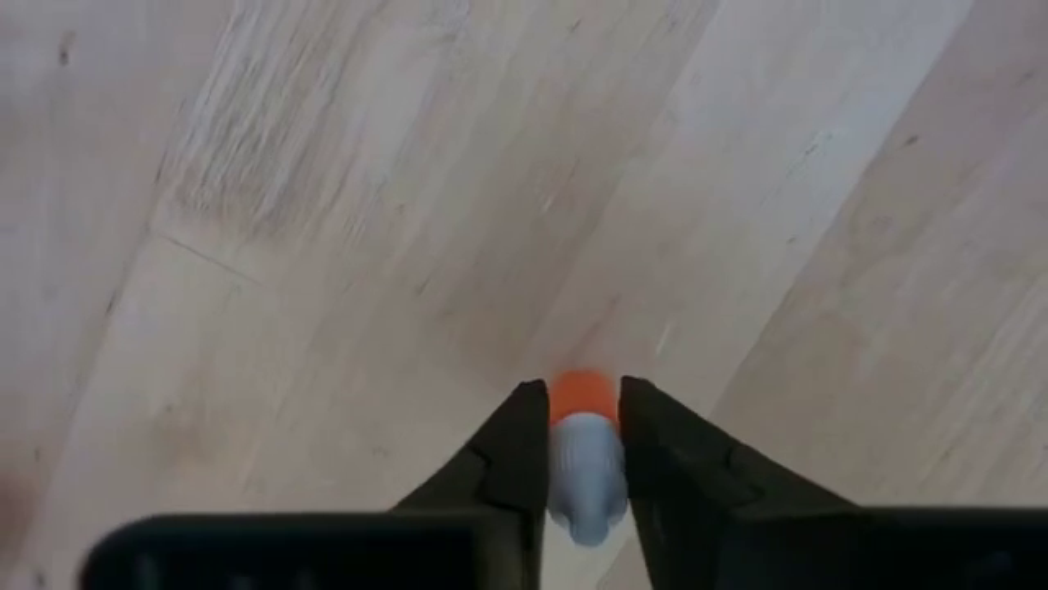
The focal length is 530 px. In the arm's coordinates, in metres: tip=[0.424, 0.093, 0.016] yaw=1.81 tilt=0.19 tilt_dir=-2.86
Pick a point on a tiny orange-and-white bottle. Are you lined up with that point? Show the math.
Tiny orange-and-white bottle: pixel (585, 451)
Spot straight below the gripper: (577, 392)
Error right in the image ≈ 0.000 m
Error up in the image ≈ -0.005 m
Image right, in the arm's axes = (cos(yaw), sin(yaw)) = (cos(1.81), sin(1.81)) = (-0.237, 0.972)
Image up, in the arm's axes = (-sin(yaw), cos(yaw)) = (-0.972, -0.237)
Move = error right × image right + error up × image up = 0.000 × (-0.237, 0.972) + (-0.005) × (-0.972, -0.237) = (0.005, 0.001) m
New position = tip + move = (0.424, 0.093) + (0.005, 0.001) = (0.429, 0.094) m
Distance to move = √(0.005² + 0.001²) = 0.005 m
Lined up (within 0.02 m)? 0.005 < 0.02, so yes
